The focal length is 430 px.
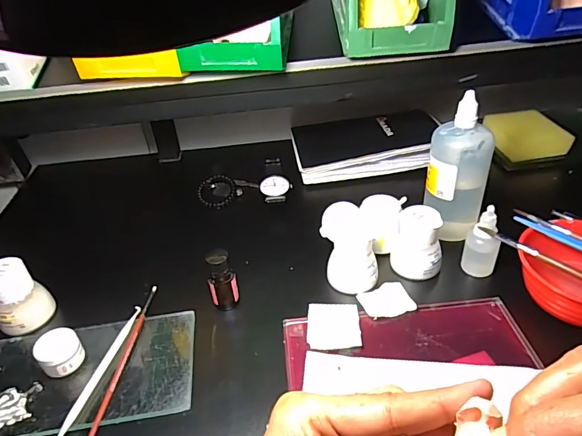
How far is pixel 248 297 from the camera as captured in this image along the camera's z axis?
0.430m

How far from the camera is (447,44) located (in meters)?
0.416

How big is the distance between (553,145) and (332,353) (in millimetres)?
434

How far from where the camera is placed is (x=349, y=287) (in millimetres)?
417

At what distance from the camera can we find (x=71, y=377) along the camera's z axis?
0.363m

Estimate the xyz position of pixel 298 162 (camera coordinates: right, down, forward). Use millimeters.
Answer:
(10, -78, 601)

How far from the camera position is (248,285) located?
0.443 meters

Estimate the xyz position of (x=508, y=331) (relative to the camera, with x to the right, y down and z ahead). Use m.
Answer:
(0.184, 0.096, 0.360)

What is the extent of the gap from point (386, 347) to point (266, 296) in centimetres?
13.0

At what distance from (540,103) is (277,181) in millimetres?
484

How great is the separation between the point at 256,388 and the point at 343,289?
0.426ft

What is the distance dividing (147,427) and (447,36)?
431 millimetres

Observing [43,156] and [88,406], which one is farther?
[43,156]

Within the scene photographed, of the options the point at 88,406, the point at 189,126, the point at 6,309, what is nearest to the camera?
the point at 88,406

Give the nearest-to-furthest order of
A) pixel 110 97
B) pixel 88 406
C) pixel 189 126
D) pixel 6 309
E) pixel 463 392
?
pixel 463 392
pixel 88 406
pixel 6 309
pixel 110 97
pixel 189 126

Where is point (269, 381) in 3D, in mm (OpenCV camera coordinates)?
(-17, 132, 343)

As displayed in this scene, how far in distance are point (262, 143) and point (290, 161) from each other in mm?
70

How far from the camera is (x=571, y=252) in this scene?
38.1 centimetres

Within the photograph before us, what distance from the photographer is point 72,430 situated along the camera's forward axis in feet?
1.051

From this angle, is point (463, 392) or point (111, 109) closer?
point (463, 392)

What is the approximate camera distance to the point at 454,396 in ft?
0.603

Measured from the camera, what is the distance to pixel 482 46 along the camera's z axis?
447mm

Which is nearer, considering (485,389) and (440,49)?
(485,389)
